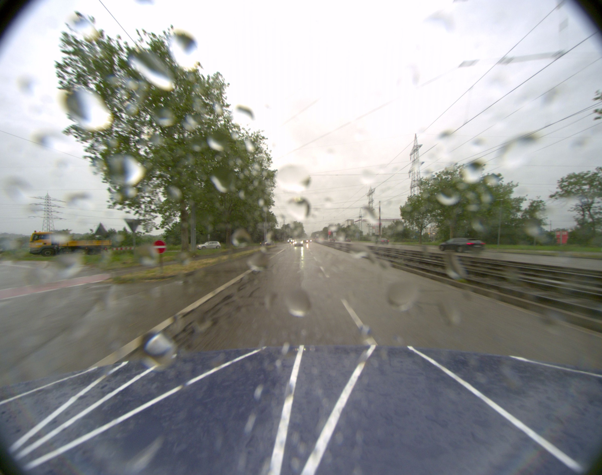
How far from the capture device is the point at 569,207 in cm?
3766

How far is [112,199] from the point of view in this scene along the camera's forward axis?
14972 millimetres

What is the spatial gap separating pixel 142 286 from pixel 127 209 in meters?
13.3

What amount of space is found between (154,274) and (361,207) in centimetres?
4788

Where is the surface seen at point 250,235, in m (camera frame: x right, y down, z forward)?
(-15.14, -1.22, 62.48)

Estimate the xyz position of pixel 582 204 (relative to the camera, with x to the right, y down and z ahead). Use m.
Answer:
(47.99, -5.98, 36.16)

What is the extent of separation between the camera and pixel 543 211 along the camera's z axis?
43827mm

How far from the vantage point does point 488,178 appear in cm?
3296

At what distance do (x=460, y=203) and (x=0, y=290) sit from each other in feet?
151

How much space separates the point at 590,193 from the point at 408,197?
26.5 metres

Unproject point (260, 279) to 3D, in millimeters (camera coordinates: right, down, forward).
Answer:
(-1719, 1644, 8821)

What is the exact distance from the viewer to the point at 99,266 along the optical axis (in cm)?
1377

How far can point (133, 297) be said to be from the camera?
6384 mm

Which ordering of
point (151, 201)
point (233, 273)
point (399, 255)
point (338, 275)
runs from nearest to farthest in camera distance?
point (338, 275), point (233, 273), point (151, 201), point (399, 255)

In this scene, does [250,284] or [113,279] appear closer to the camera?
[250,284]

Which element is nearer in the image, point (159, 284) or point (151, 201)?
point (159, 284)

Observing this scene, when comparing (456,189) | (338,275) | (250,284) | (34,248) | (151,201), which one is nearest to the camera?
(250,284)

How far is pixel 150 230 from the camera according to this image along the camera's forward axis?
652 inches

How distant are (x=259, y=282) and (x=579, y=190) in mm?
54496

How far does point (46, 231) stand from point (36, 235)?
34.6 inches

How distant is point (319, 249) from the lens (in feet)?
92.8

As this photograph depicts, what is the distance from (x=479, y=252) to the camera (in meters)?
18.2
